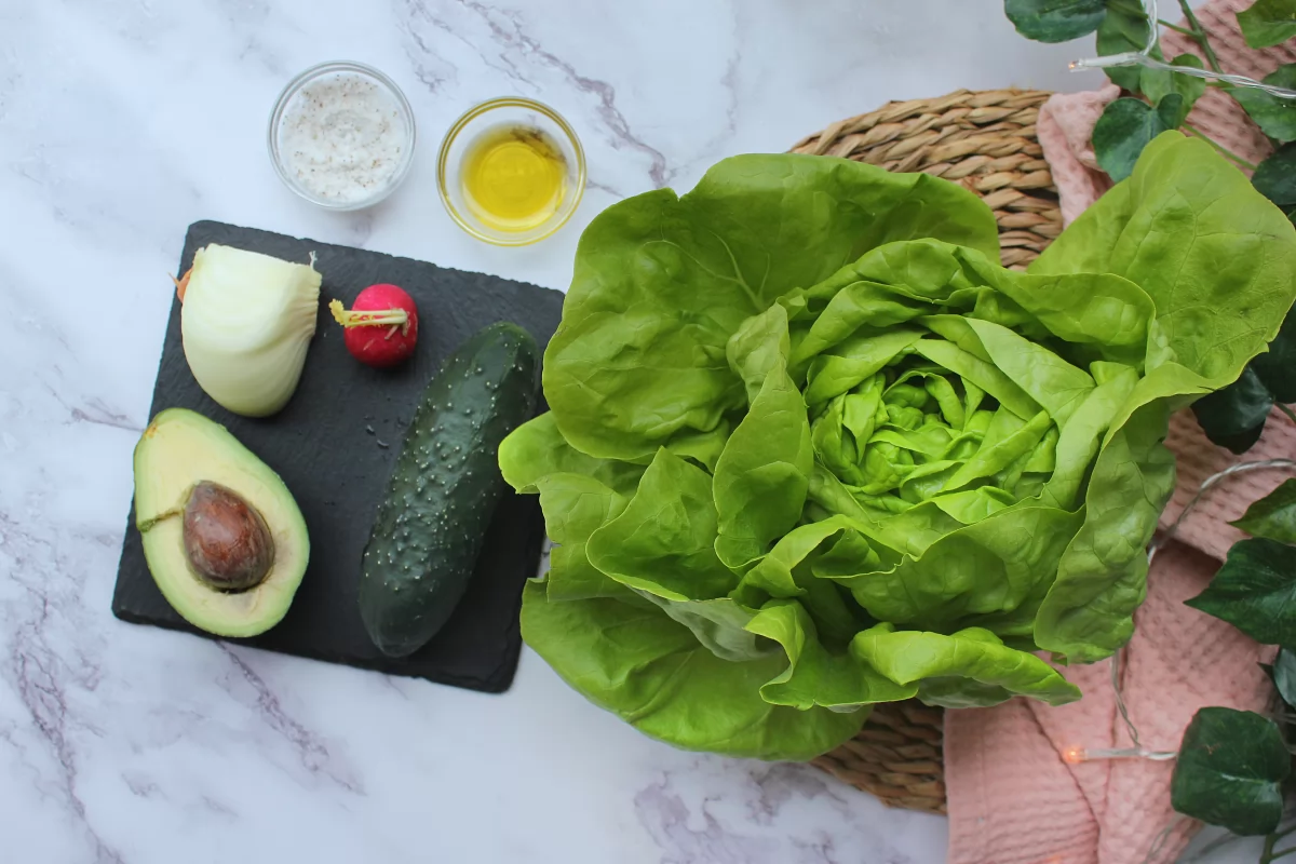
- How far is the glass bowl of salt near (x=342, y=135) from where the picture was taken?
- 73.3 centimetres.
- Could you estimate how far the avocado half is from the camera?
- 67.9 centimetres.
- Guess how far the point at (x=251, y=94) is from the lens.
- 74.0 centimetres.
- how far is the glass bowl of olive oil near (x=511, y=171) from the small glass bowl near (x=287, y=103) in real life
- 10.2 centimetres.
